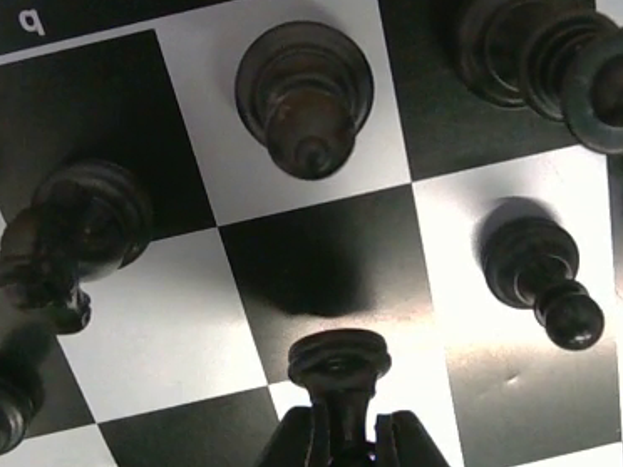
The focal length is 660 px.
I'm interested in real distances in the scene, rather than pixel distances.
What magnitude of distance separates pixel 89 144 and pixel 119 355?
37 mm

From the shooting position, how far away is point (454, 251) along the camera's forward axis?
108mm

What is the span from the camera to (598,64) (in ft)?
0.192

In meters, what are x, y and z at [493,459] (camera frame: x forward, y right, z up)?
(0.127, 0.035, -0.044)

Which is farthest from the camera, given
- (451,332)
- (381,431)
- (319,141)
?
(451,332)

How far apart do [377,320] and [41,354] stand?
0.057m

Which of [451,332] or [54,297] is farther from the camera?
[451,332]

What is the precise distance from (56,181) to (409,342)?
63 mm

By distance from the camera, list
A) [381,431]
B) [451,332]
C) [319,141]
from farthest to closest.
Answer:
[451,332]
[381,431]
[319,141]

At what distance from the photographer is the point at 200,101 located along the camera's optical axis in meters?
0.097

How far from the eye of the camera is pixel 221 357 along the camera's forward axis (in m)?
0.115

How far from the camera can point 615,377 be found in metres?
0.120

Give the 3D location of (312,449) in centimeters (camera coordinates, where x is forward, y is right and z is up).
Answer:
(8.2, 0.0, -2.7)

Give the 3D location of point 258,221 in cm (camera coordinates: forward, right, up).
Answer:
(10.5, -0.8, 0.2)

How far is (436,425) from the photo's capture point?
12.3cm

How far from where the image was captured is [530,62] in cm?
7.0

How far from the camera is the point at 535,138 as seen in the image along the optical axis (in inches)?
3.96

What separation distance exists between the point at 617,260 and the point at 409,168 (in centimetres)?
4.1

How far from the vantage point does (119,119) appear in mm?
98

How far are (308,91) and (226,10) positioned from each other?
3.0cm

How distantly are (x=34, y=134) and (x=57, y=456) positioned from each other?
6.0 cm

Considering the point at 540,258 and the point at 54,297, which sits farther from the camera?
the point at 540,258

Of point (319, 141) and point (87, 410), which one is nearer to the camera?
point (319, 141)
